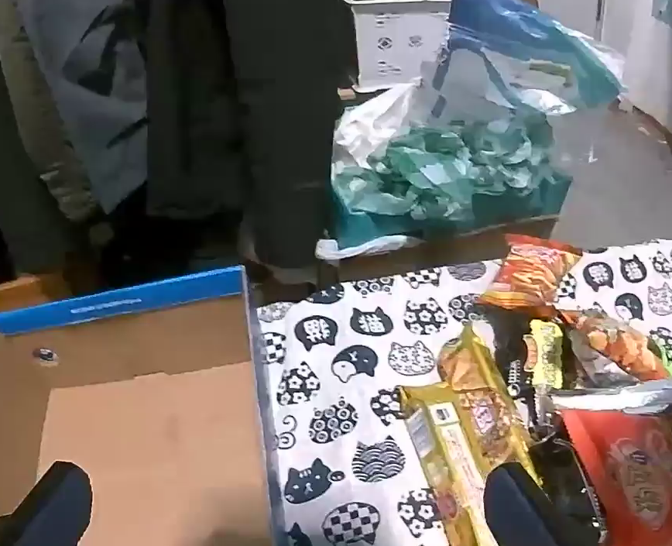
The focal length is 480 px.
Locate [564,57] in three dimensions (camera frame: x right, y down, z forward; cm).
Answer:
(26.7, -25.3, 46.3)

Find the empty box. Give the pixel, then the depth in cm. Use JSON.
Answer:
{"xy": [149, 465], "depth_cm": 33.9}

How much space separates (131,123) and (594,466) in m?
0.628

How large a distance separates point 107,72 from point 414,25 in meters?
0.482

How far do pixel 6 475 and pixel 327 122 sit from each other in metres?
0.471

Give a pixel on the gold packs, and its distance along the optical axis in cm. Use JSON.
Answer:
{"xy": [474, 480], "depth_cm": 28.9}

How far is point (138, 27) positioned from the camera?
519 millimetres

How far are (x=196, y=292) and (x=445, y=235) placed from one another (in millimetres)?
362

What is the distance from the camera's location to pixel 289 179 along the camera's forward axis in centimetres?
51.0

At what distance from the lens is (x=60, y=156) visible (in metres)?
0.520

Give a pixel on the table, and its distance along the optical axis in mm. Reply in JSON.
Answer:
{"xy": [351, 348], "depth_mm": 398}

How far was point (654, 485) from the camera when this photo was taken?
222mm

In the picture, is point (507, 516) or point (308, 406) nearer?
point (507, 516)

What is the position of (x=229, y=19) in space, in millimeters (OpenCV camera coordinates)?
(-102, -266, 435)

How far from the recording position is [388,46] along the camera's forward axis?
72.9cm

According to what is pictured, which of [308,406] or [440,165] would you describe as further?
[440,165]

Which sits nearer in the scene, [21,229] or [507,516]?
[507,516]

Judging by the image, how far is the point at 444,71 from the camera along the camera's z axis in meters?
0.584

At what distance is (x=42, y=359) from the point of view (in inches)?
14.14

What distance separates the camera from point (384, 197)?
21.54 inches
